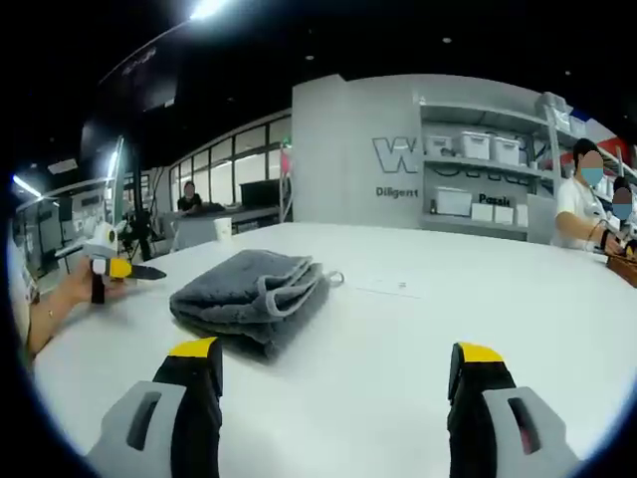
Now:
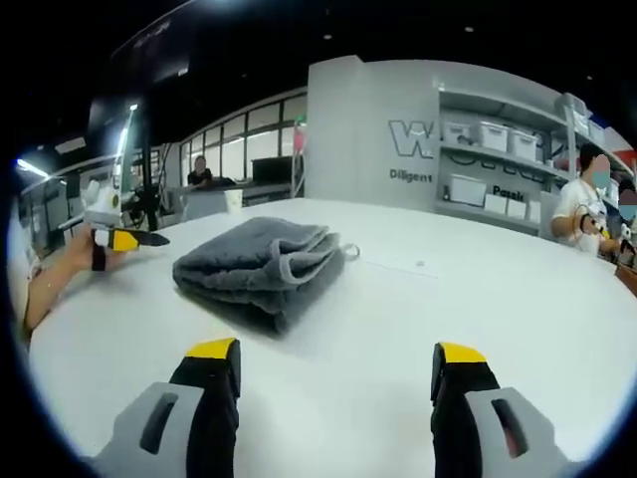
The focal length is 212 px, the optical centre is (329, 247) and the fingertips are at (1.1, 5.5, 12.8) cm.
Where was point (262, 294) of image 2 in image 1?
[252, 326]
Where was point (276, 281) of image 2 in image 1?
[263, 314]
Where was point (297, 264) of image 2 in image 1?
[281, 298]
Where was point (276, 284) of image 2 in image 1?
[264, 317]
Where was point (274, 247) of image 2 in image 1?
[260, 284]
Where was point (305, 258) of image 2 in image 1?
[289, 291]
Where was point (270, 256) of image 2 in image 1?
[257, 292]
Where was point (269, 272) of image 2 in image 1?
[257, 307]
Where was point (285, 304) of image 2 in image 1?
[273, 334]
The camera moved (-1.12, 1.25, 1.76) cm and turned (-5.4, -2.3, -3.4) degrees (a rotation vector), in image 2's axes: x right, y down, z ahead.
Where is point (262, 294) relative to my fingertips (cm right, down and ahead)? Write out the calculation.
Same point in image 1: (252, 326)
Lens distortion: small
With the camera's turn undone = (252, 326) rotated by (5.4, 2.3, 3.4) degrees = (260, 299)
Disparity in y = 299 − 294 = 5 px, too small to triangulate
Estimated depth ≈ 16.7 cm
Right of the camera ≈ -5.6 cm
Down from the camera ≈ 3.8 cm
Offset = (right, down, depth) − fingertips = (-5.6, 3.8, 16.7) − (1.1, 5.5, 12.8) = (-6.7, -1.7, 3.9) cm
Between the fingers? no
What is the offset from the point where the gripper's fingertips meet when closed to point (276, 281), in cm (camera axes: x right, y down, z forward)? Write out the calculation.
Same point in image 1: (263, 314)
Lens distortion: small
With the camera's turn undone = (263, 314) rotated by (5.4, 2.3, 3.4) degrees = (271, 288)
Disparity in y = 288 − 281 = 7 px, too small to triangulate
Estimated depth ≈ 15.6 cm
Right of the camera = (x − centre x) × depth ÷ focal length = (276 − 329) × 15.6 ÷ 212 = -3.9 cm
Down from the camera = (y − centre y) × depth ÷ focal length = (281 − 247) × 15.6 ÷ 212 = 2.5 cm
Offset = (right, down, depth) − fingertips = (-3.9, 2.5, 15.6) − (1.1, 5.5, 12.8) = (-5.0, -3.0, 2.8) cm
Between the fingers? no
